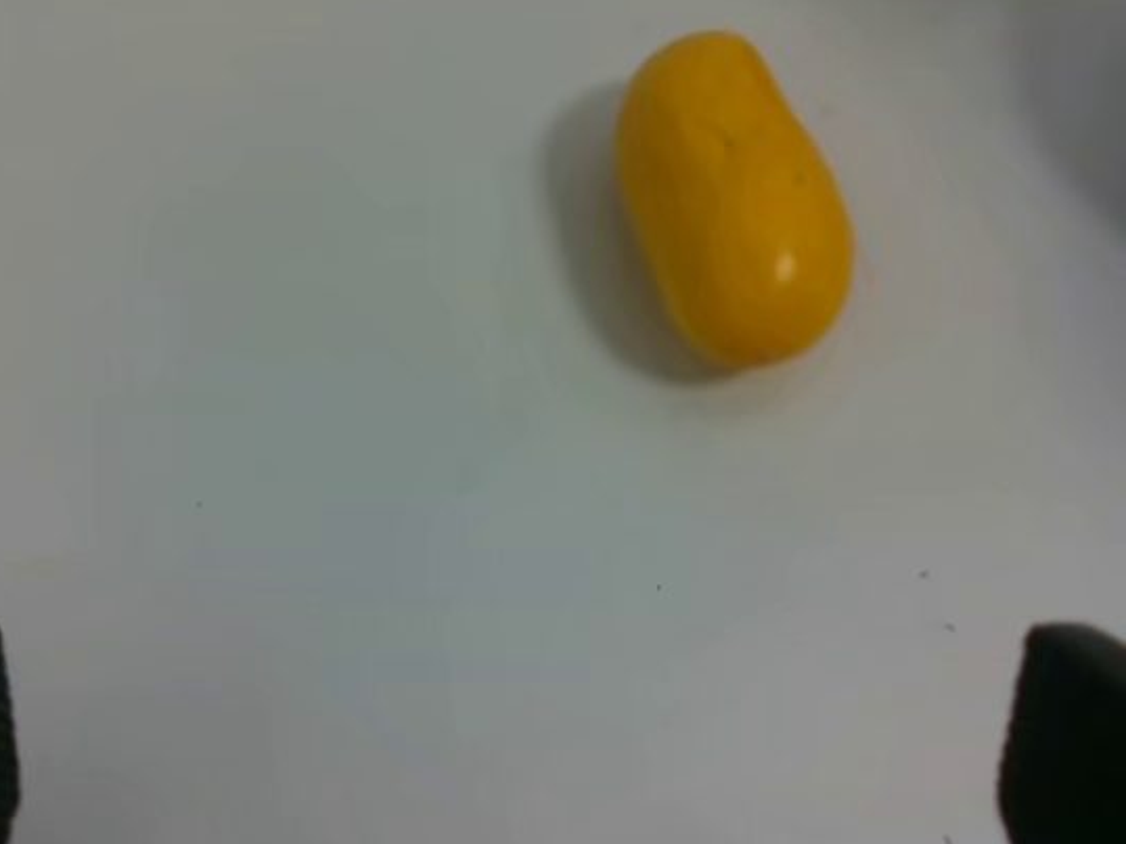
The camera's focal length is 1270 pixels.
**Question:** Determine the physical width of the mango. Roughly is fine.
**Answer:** I'd say 6 cm.

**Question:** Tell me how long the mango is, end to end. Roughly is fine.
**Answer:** It's about 10 cm long.

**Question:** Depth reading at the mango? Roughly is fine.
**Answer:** The depth is 36 cm.

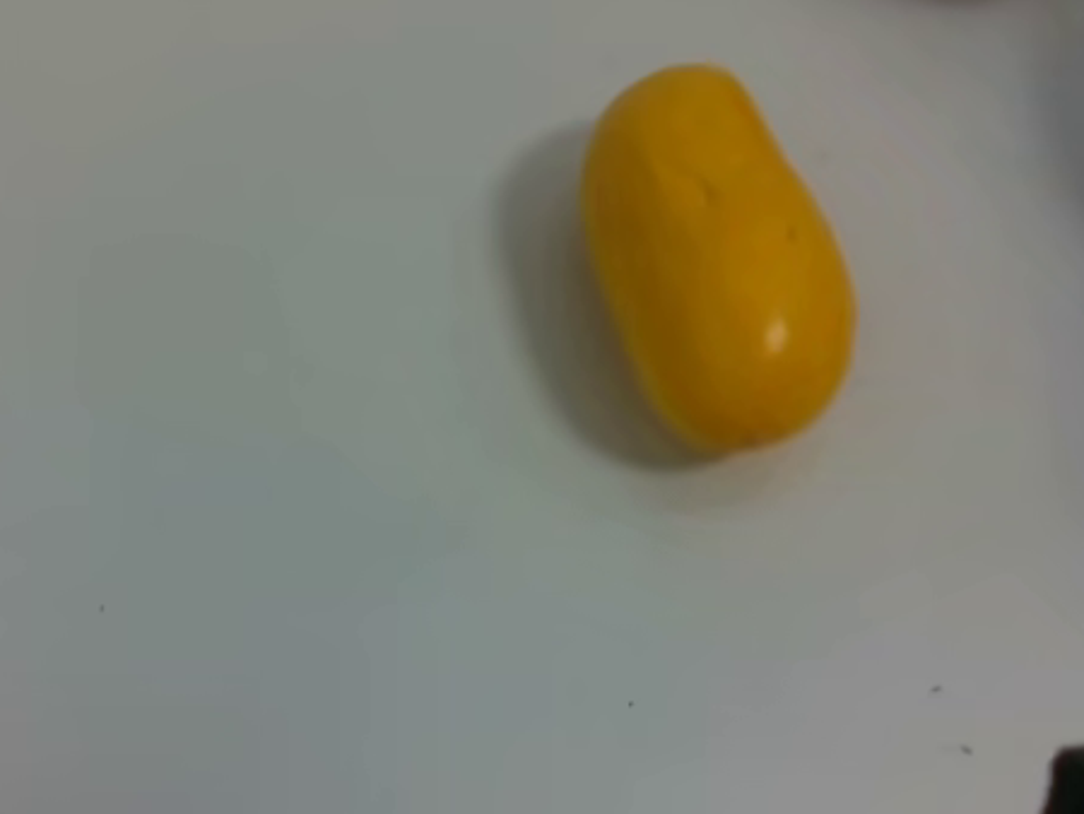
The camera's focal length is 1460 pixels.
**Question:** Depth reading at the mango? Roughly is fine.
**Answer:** The depth is 36 cm.

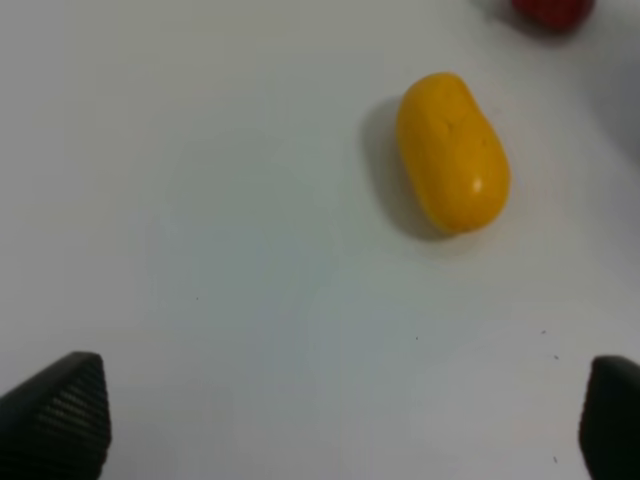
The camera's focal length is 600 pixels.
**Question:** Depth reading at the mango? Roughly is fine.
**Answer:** The depth is 36 cm.

